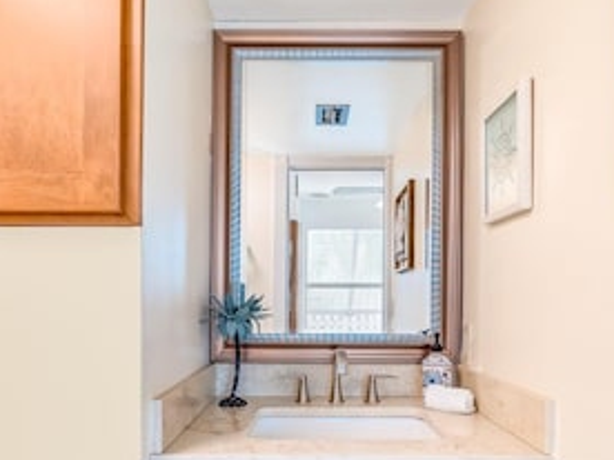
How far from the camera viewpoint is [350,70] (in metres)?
2.02

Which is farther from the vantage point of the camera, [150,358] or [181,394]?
[181,394]

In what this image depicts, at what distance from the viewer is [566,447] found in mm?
1110

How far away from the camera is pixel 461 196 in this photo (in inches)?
76.4

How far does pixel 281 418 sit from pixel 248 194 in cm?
78

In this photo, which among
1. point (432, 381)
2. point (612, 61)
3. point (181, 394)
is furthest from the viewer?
point (432, 381)

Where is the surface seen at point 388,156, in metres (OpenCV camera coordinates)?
(0.29, -0.24, 2.02)

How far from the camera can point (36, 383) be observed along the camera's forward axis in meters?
1.10

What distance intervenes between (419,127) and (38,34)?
1.27 m

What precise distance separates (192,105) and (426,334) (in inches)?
41.5

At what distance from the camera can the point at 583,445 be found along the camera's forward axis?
3.42 ft

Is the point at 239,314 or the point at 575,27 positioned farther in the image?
the point at 239,314

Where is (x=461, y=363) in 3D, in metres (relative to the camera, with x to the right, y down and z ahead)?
(0.53, 0.46, 1.84)

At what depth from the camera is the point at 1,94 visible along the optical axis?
3.74 feet

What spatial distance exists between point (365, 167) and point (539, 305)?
900 mm

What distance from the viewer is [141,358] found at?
1.10 m

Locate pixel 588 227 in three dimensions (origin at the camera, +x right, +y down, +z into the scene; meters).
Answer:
(0.55, 0.00, 1.08)

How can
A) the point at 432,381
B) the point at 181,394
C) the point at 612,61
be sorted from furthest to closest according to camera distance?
the point at 432,381 → the point at 181,394 → the point at 612,61

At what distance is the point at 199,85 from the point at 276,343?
867mm

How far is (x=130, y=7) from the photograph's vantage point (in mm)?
1179

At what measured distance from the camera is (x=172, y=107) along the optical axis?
143 cm

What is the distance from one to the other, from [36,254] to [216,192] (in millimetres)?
868

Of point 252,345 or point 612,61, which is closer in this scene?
point 612,61
